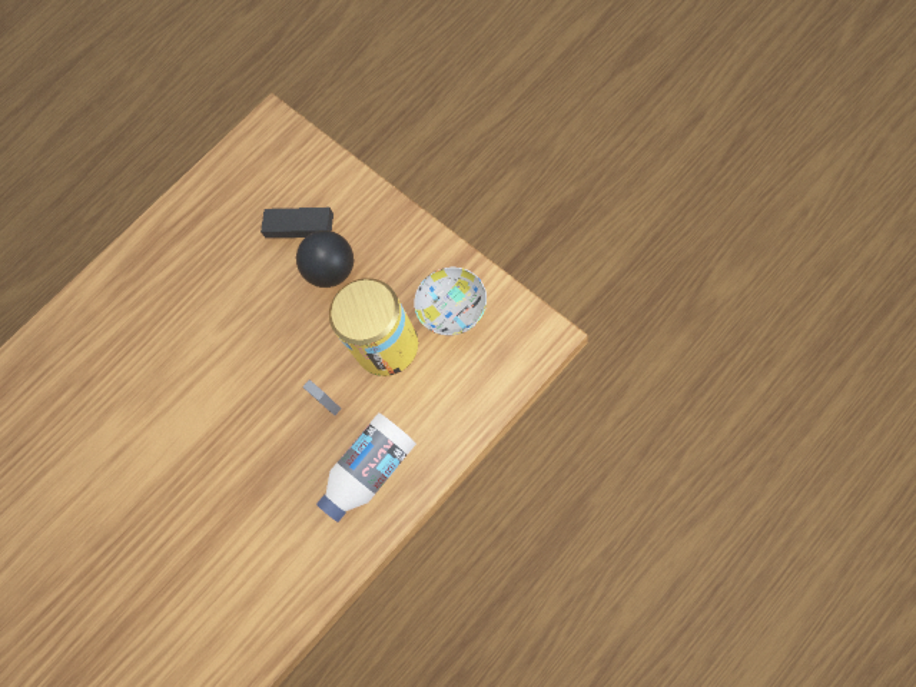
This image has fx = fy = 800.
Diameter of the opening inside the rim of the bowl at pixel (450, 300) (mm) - 80mm
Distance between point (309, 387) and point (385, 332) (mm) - 109mm
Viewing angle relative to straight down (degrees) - 22 deg
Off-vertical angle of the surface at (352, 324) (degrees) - 90 deg
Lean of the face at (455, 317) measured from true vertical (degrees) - 90 deg
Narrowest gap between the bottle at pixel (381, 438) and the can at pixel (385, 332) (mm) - 50mm
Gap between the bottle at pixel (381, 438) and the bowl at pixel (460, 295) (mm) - 109mm
